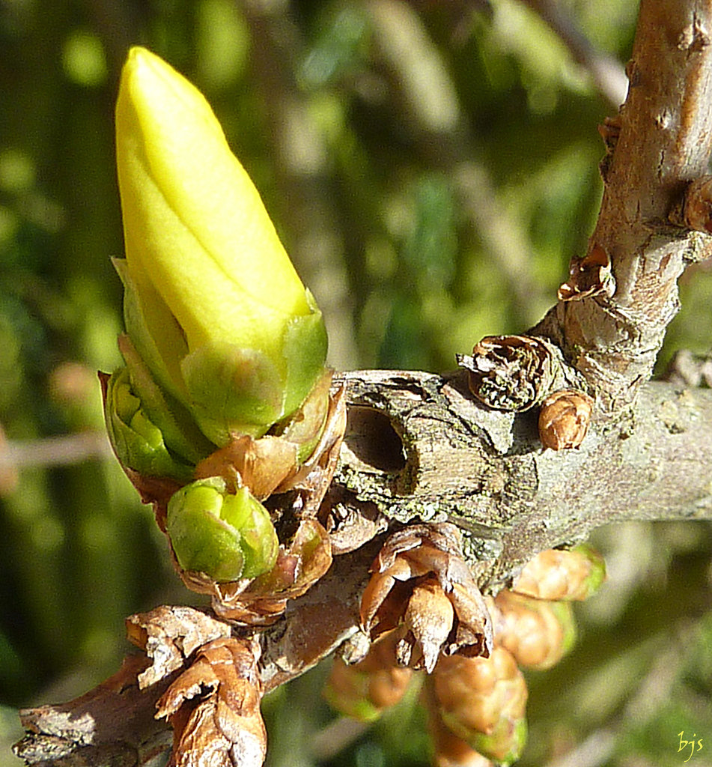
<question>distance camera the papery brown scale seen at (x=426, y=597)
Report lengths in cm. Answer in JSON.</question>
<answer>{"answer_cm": 4.9}</answer>
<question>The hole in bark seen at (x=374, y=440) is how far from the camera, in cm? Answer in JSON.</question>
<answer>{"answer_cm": 5.3}</answer>
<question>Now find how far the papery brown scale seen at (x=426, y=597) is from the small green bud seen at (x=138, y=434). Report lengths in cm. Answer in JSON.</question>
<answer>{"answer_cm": 1.3}</answer>
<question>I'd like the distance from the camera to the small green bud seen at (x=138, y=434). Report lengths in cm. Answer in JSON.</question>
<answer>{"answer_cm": 4.7}</answer>
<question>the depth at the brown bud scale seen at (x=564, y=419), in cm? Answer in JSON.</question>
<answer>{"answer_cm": 5.1}</answer>
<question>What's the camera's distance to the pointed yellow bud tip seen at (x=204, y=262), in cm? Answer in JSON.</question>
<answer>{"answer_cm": 4.4}</answer>
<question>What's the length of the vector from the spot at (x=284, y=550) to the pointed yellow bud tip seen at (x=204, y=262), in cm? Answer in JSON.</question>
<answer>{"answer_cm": 1.1}</answer>
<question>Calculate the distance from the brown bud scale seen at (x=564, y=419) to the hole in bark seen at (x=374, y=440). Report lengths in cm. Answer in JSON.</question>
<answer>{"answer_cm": 0.8}</answer>
